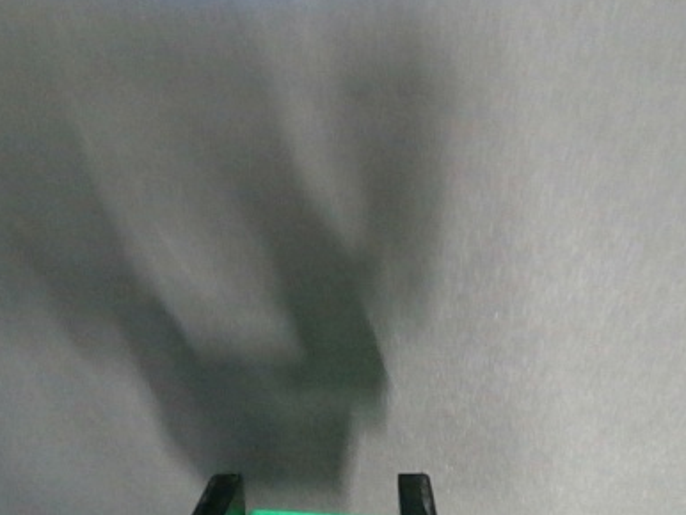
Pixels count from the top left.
what is distance of pixel [315, 338] to the camera
In cm, please. Reply in plain English. -> Its depth is about 16.3 centimeters.
What's the z-distance of pixel [141, 332] from the camera? In cm, please. Reply in plain English. -> 16.3 centimeters from the camera.
please estimate depth for pixel [361, 174]
In cm, please. Reply in plain English. -> I'd estimate 14.6 centimeters.
